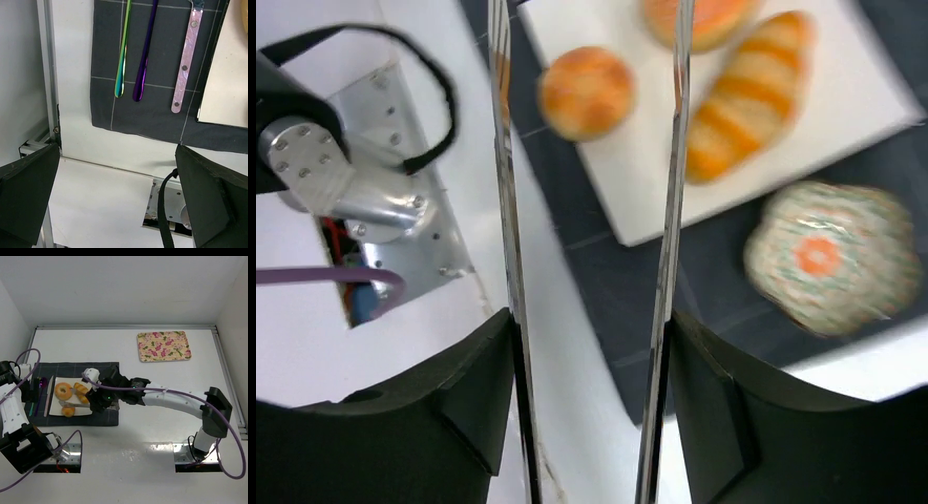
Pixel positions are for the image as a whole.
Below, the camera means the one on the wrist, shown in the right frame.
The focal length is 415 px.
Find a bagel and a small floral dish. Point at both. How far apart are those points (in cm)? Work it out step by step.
Bagel: pixel (697, 16), depth ≈ 27.4 cm
Small floral dish: pixel (823, 257), depth ≈ 28.5 cm
Offset in the image plane ≈ 18.5 cm
Depth offset = 28.5 - 27.4 = 1.1 cm
Straight-line distance = √(offset in the image plane² + depth offset²) = √(18.5² + 1.1²) = 18.5 cm
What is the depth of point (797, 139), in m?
0.289
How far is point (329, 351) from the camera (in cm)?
36.7
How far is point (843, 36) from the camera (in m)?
0.286
